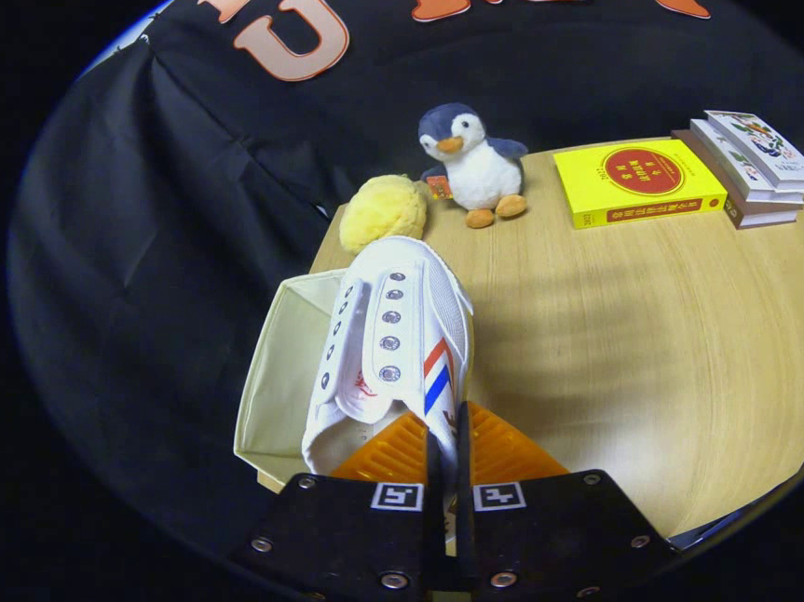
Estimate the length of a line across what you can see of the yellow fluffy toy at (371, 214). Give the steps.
Physical size ≈ 15.1 cm
Edge pixels: (339, 222), (426, 201)
Size in pixels = √((426 − 339)² + (222 − 201)²) = 89 px
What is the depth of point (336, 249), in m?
0.65
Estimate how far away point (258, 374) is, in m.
0.29
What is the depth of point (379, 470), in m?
0.08
